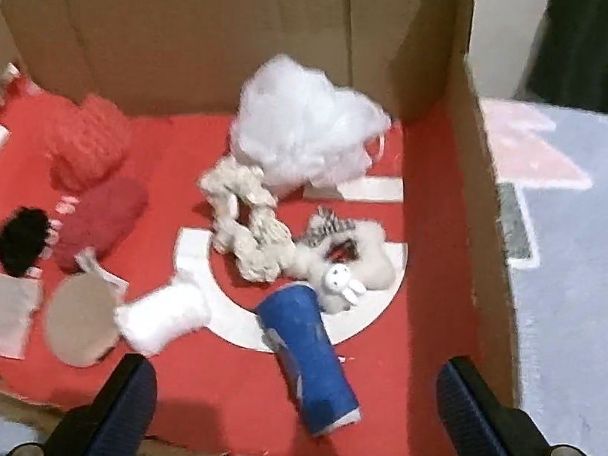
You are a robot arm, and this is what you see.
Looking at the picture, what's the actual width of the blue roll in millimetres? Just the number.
26
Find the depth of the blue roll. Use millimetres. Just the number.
217
